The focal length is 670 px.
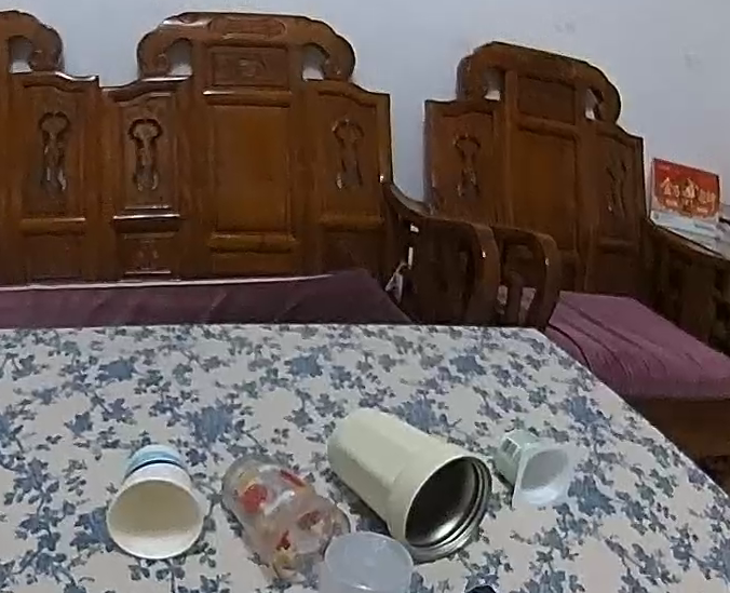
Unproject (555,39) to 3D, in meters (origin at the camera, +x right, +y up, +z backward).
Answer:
(0.577, 0.736, -1.761)

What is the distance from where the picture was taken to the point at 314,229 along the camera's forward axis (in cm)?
161.0

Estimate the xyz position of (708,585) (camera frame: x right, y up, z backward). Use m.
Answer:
(0.329, -0.234, -0.505)

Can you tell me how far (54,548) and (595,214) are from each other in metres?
1.706

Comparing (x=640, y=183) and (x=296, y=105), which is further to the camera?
(x=640, y=183)

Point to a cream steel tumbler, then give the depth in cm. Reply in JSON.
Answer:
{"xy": [410, 474], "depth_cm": 48.3}

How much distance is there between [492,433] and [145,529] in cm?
41.3

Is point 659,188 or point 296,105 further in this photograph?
point 659,188

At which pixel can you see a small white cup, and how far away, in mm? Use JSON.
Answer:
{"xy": [535, 469], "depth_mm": 590}

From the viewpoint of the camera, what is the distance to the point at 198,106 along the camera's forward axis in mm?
1512

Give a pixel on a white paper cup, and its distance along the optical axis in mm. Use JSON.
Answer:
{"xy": [154, 501], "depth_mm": 449}

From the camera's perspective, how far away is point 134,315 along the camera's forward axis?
4.089 feet

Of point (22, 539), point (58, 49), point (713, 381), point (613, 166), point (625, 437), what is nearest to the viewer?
point (22, 539)

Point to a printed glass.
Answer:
(281, 515)

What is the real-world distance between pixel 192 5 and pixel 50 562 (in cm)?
141.0

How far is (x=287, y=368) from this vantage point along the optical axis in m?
0.822

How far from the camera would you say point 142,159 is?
1483 millimetres

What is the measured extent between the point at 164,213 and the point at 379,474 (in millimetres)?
1155

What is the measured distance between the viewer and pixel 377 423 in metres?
0.557

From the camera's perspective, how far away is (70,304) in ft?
4.200

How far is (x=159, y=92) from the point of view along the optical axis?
4.867 feet
